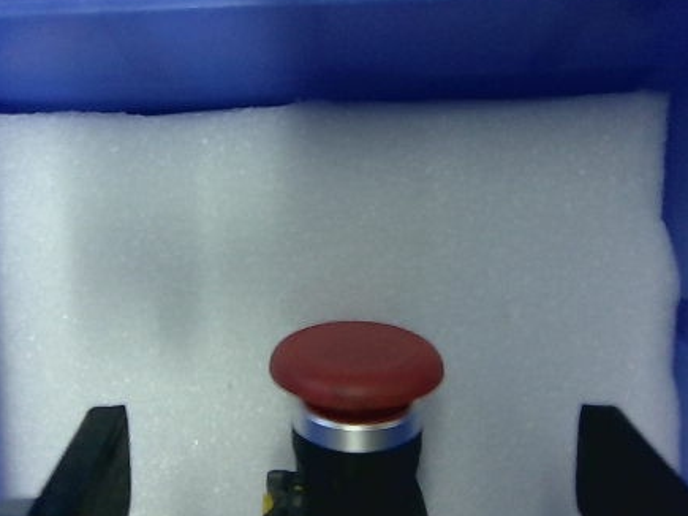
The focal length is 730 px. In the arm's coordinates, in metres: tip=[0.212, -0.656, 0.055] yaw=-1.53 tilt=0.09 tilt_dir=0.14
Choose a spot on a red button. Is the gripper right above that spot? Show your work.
Red button: at (353, 371)
Going straight down, the gripper lands at: (360, 419)
Gap right in the picture ~ -0.001 m
Gap up in the picture ~ 0.013 m
Picture right, in the arm's axes = (cos(yaw), sin(yaw)) = (cos(-1.53), sin(-1.53)) = (0.041, -0.999)
Picture up, in the arm's axes = (-sin(yaw), cos(yaw)) = (0.999, 0.041)
Move = gap right * picture right + gap up * picture up = -0.001 * (0.041, -0.999) + 0.013 * (0.999, 0.041) = (0.013, 0.002) m
Goal = tip + move = (0.212, -0.656) + (0.013, 0.002) = (0.225, -0.654) m
Length of the move = sqrt(0.013**2 + 0.002**2) = 0.013 m
Lined up (within 0.02 m)? 0.013 < 0.02, so yes
